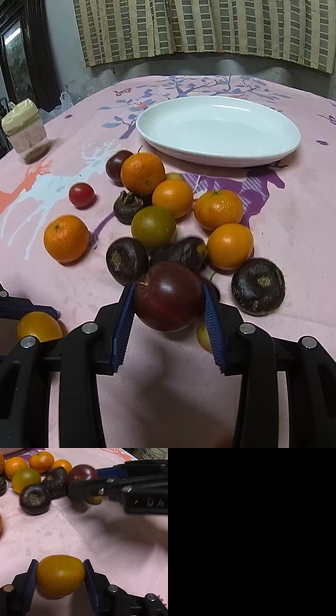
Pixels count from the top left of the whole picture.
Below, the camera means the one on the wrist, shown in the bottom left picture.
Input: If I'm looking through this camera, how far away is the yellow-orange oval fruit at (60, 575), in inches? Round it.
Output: 4
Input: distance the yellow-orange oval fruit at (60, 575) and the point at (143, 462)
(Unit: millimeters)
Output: 163
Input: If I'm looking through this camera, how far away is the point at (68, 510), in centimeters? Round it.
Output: 17
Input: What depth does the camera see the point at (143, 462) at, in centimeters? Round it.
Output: 15
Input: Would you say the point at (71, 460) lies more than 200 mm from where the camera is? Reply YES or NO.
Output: YES.
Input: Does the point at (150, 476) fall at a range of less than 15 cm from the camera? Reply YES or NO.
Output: YES.
